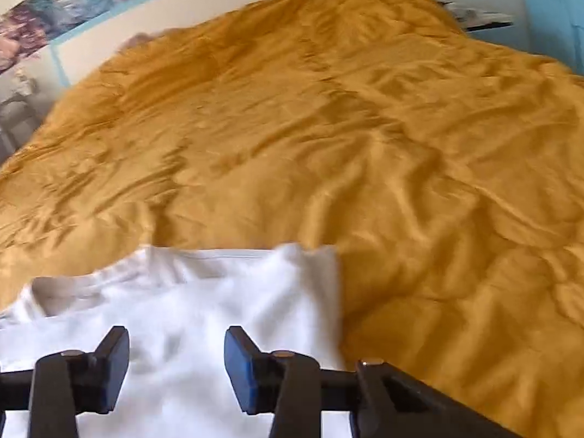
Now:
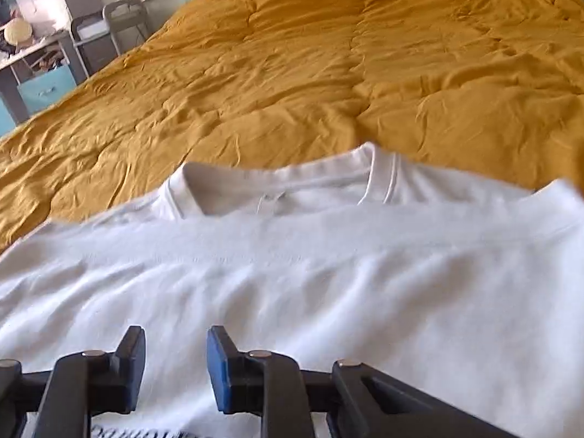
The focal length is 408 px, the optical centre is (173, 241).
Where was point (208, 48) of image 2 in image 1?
[83, 140]
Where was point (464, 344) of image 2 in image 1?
[172, 384]
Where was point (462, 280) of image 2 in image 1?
[181, 341]
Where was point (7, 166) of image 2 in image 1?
out of view
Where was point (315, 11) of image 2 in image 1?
[175, 84]
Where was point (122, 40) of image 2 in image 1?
[16, 136]
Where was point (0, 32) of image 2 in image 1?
out of view
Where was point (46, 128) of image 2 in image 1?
out of view
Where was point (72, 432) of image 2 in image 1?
on the gripper
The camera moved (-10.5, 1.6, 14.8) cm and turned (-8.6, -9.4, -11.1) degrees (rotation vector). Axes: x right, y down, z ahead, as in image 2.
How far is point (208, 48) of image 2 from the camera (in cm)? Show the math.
Same point in image 1: (83, 140)
Lens distortion: too large to triangulate
Depth by eye ≈ 111.4 cm
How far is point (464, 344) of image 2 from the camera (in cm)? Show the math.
Same point in image 1: (172, 384)
Lens distortion: too large to triangulate
Depth by eye ≈ 14.9 cm
